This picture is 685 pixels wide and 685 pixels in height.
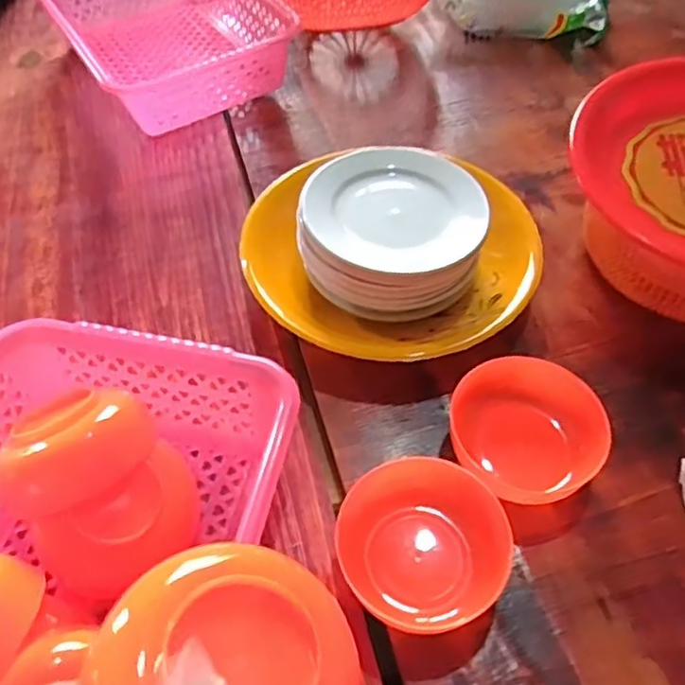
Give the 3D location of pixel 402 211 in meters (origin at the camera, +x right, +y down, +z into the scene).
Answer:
(0.047, -0.103, 0.512)

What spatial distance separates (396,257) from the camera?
48.4cm

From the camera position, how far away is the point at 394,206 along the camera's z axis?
0.515 m

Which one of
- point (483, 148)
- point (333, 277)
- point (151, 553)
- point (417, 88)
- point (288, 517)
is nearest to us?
point (151, 553)

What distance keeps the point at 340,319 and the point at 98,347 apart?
0.610 ft

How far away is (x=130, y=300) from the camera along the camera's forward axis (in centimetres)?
55.8

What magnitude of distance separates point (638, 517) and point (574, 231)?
0.267 m

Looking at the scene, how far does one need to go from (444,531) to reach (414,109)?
0.559 meters

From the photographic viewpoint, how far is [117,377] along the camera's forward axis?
1.500ft

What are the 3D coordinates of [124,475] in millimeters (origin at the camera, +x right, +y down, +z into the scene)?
(-133, 81, 400)

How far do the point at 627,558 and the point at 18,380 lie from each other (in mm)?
427

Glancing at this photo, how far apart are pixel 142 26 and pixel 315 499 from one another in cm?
65.1

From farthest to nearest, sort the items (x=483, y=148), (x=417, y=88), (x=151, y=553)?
(x=417, y=88) → (x=483, y=148) → (x=151, y=553)

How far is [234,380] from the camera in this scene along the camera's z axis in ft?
1.436

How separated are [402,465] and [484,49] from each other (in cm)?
61.1

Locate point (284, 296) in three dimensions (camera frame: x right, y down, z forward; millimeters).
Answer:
(-48, -38, 536)

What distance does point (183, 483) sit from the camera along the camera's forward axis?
0.423 metres

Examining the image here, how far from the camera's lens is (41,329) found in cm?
44.3

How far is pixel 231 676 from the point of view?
22.7cm

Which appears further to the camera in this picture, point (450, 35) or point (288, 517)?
point (450, 35)

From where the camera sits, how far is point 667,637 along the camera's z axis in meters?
0.395

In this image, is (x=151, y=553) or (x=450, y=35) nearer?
(x=151, y=553)

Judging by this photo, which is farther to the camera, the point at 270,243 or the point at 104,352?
the point at 270,243
